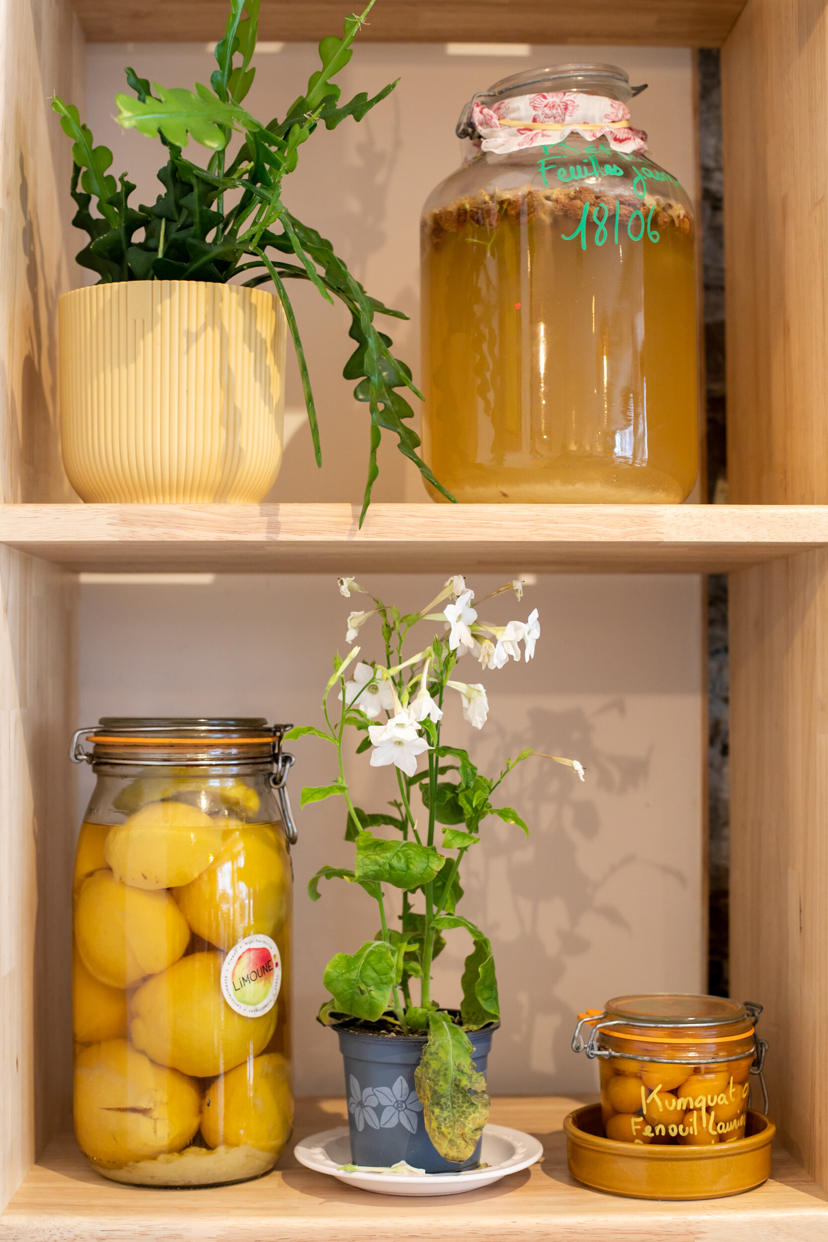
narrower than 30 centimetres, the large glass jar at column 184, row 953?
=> Yes
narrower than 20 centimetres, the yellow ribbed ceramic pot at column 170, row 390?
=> Yes
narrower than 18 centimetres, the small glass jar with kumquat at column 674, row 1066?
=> Yes
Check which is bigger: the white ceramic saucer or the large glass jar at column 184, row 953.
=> The large glass jar
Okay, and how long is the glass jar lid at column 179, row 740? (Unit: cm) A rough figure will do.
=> 12 centimetres
